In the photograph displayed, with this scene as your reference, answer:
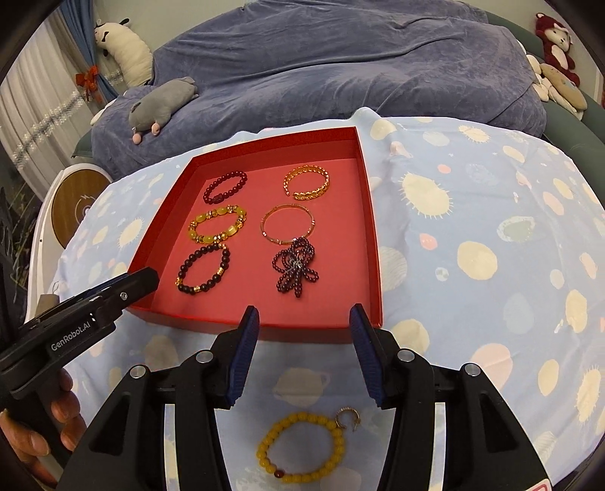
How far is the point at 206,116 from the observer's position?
2.518 feet

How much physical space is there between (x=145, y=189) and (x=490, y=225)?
58.4cm

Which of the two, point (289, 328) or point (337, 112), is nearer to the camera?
point (289, 328)

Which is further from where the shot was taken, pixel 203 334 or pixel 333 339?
pixel 203 334

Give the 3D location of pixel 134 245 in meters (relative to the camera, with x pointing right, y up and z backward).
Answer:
(-0.267, 0.014, -0.298)

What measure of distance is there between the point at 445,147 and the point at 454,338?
283mm

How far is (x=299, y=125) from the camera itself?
0.385 meters

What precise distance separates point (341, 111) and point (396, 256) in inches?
27.69

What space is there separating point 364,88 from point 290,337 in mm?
818

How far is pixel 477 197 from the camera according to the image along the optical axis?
0.721 feet

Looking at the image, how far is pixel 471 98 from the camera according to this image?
1.809 ft

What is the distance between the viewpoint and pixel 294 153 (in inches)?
11.57

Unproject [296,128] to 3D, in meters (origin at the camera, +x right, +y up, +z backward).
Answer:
(-0.013, 0.228, -0.382)

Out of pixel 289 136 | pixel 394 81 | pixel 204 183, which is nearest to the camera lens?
pixel 289 136

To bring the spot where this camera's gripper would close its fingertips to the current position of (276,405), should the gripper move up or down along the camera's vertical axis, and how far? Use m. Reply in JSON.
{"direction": "down", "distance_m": 0.079}

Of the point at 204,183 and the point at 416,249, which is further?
the point at 204,183

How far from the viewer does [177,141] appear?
81.0 centimetres

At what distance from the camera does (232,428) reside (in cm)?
14.4

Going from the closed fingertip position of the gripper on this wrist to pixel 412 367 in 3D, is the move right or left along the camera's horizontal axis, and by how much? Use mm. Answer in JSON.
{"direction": "right", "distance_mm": 37}

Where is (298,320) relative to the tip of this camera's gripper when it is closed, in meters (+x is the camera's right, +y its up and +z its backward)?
(-0.006, -0.018, -0.058)

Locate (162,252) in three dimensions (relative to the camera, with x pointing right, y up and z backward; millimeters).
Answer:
(-173, 2, -249)

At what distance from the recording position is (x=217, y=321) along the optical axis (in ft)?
0.481

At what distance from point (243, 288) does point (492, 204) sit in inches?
11.75

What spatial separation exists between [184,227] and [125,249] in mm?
131

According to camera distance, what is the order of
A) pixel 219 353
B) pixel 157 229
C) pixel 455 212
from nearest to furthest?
pixel 219 353, pixel 455 212, pixel 157 229

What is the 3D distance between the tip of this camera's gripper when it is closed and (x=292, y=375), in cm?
6.7

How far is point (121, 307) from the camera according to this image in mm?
113
